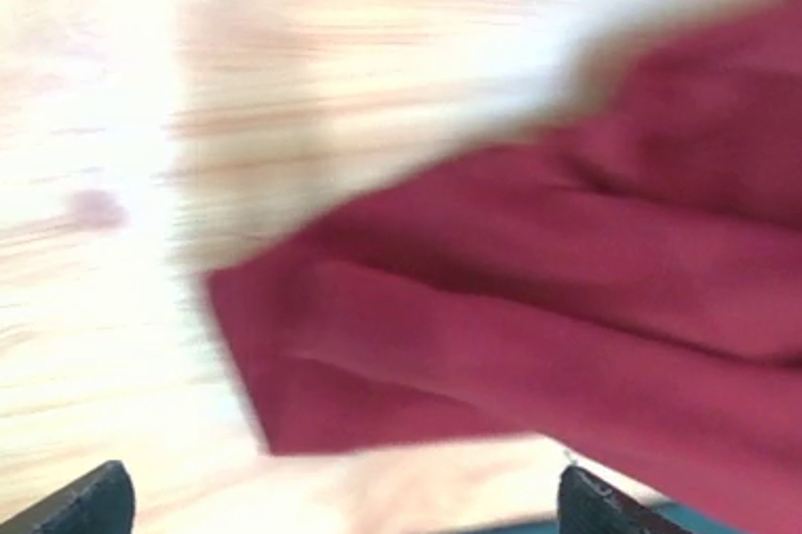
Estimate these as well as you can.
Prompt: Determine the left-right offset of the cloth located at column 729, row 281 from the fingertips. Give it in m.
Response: 0.095 m to the right.

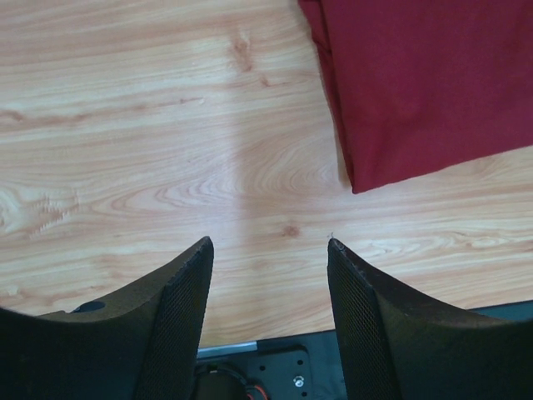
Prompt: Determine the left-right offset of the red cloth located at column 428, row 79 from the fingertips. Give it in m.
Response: 0.143 m to the right.

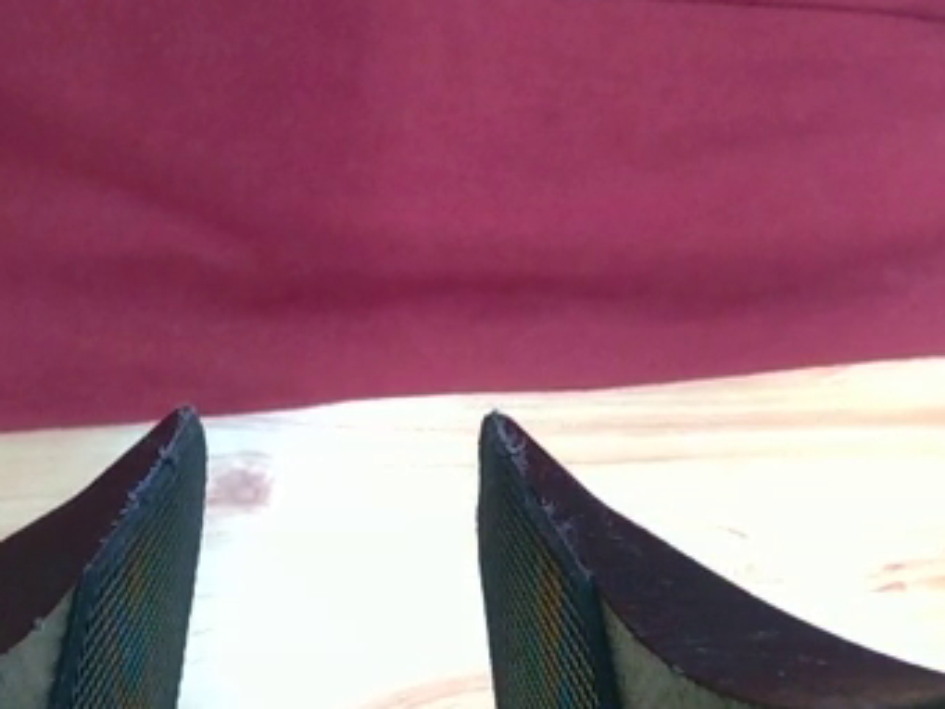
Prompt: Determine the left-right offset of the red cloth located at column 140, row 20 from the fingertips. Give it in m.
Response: 0.046 m to the left.

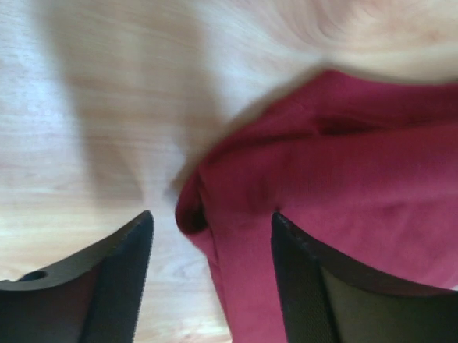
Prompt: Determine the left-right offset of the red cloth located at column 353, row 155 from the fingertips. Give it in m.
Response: 0.064 m to the right.

